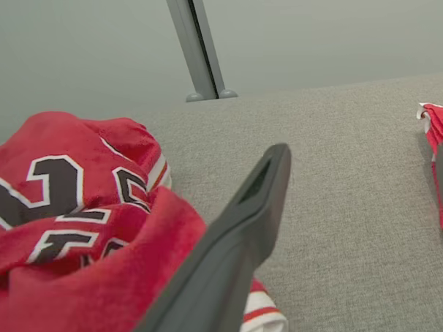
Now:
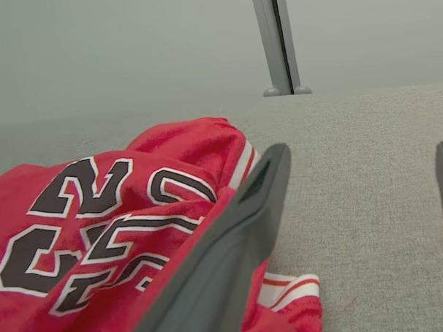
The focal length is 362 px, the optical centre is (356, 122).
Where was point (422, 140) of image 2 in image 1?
[329, 139]
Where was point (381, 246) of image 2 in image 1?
[276, 245]
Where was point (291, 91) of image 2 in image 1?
[216, 95]
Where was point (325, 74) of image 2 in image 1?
[251, 77]
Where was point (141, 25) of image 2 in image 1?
[44, 32]
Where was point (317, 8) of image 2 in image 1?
[238, 10]
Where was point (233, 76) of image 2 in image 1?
[152, 82]
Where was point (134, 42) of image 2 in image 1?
[36, 50]
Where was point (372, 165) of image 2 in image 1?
hidden
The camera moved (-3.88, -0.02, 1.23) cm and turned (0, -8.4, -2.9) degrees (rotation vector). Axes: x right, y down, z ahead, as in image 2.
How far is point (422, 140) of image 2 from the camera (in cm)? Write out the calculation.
Same point in image 1: (329, 139)
Lens distortion: small
Corrected for the turn = (329, 139) rotated by (0, 8.4, 2.9) degrees = (381, 139)
Parallax in x = 381 − 422 = -41 px
Pixels from centre = 381 − 356 = 25 px
Depth = (focal length × move right − pixels from centre × move ahead) / parallax = (362 × (-3.88) − 25 × 1.23) / (-41) = (-1404.56 − 30.75) / (-41) = -1435.31 / (-41) = 35.0 cm
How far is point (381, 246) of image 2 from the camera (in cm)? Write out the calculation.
Same point in image 1: (276, 245)
Lens distortion: small
Corrected for the turn = (276, 245) rotated by (0, 8.4, 2.9) degrees = (324, 239)
Parallax in x = 324 − 381 = -57 px
Pixels from centre = 324 − 356 = -32 px
Depth = (focal length × move right − pixels from centre × move ahead) / parallax = (362 × (-3.88) − (-32) × 1.23) / (-57) = (-1404.56 − (-39.36)) / (-57) = -1365.2 / (-57) = 24.0 cm
